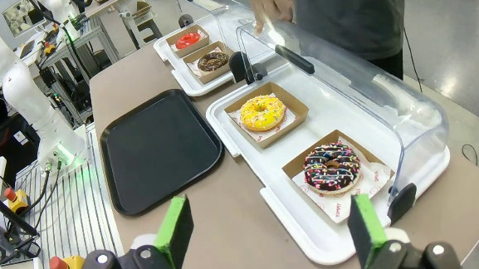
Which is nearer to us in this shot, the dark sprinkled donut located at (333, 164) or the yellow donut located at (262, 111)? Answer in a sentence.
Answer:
In the depth comparison of the dark sprinkled donut located at (333, 164) and the yellow donut located at (262, 111), the closer one is the dark sprinkled donut.
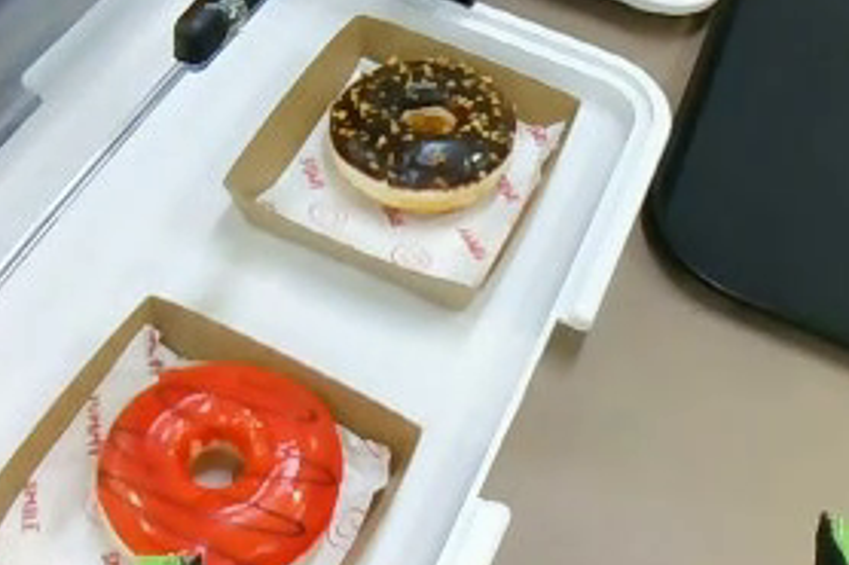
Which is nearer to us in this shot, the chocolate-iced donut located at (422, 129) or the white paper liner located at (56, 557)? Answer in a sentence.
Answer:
In the depth comparison of the chocolate-iced donut located at (422, 129) and the white paper liner located at (56, 557), the closer one is the white paper liner.
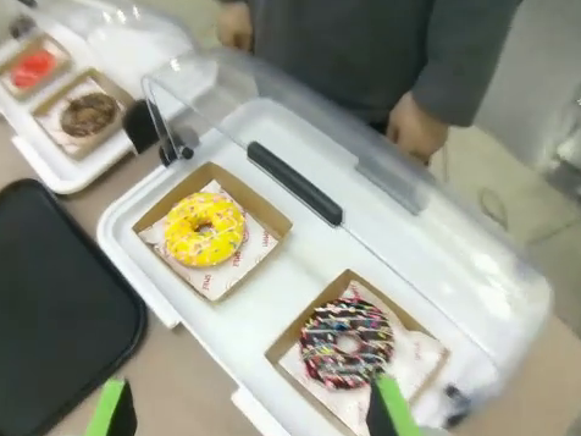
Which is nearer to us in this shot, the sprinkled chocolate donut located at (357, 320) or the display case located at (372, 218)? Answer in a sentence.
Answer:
In the depth comparison of the sprinkled chocolate donut located at (357, 320) and the display case located at (372, 218), the closer one is the display case.
